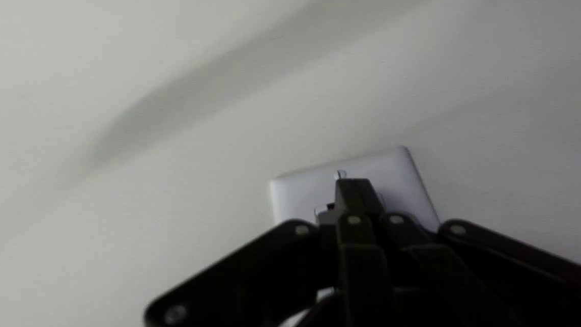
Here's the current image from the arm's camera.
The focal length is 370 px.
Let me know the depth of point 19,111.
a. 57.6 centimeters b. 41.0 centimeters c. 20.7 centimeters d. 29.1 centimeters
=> d
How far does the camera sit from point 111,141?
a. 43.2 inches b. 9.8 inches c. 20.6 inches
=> b
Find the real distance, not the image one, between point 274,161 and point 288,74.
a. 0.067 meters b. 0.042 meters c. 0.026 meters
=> a
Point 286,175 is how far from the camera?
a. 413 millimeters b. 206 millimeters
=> b
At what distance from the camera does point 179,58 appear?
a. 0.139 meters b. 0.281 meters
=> b
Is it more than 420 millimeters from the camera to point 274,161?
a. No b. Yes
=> a
